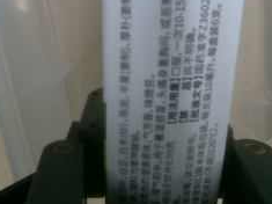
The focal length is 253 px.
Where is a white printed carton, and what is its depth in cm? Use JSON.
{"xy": [176, 67], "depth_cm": 5.9}
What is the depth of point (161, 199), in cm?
6.9
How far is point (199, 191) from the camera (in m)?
0.070
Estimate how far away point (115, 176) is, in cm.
6.8
